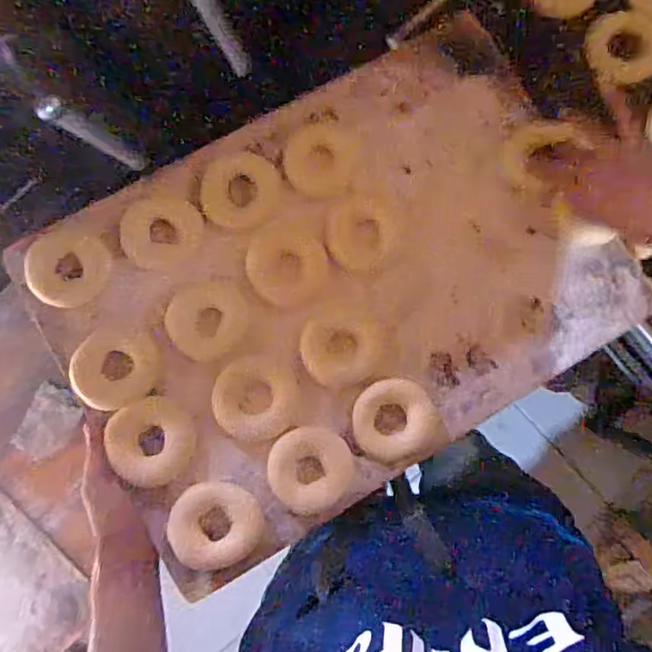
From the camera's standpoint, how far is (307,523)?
60.9 cm

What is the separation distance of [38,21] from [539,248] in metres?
0.56

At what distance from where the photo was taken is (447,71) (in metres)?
0.68

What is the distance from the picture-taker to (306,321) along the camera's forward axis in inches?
24.67

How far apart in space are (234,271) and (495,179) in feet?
1.06

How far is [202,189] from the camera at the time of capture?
641 millimetres

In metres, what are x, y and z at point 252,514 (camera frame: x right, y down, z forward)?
(-0.076, 0.199, 0.607)

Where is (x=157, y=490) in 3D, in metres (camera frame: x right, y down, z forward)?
(-0.175, 0.172, 0.606)

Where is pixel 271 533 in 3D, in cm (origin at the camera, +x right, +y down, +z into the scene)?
(-5.7, 21.8, 60.6)

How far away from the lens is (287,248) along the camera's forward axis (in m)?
0.63

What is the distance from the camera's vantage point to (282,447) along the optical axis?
0.61 m

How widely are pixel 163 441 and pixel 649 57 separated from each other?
781mm

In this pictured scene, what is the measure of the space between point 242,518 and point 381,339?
240 mm

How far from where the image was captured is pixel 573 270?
2.127 ft

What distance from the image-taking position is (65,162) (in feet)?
1.94

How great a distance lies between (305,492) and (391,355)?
17.4 centimetres

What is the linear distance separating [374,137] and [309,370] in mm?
282

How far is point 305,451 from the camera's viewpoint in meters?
0.61
